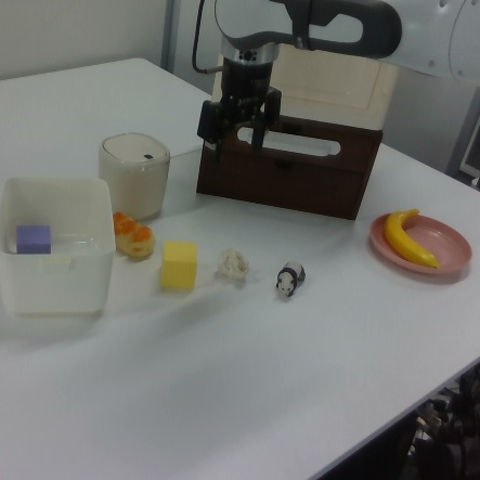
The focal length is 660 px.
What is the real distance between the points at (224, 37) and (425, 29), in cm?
34.3
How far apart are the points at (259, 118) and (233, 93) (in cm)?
7.7
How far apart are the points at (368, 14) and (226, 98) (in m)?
0.331
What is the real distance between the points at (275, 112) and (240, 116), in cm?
8.3
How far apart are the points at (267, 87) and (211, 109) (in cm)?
9.0
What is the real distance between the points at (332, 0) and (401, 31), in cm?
8.3
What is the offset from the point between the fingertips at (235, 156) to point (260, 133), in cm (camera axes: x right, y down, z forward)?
4.1, -3.7, 0.0
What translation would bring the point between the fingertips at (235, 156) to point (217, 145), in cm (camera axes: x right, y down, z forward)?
-3.4, -1.2, -4.7
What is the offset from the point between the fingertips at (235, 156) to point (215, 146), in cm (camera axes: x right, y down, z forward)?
-3.8, -1.1, -4.8
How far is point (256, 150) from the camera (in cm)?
109.5
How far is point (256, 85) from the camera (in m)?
0.973
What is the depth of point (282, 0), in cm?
75.6
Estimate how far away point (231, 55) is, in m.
0.955
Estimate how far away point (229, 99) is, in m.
0.995
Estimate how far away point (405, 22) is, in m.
0.675
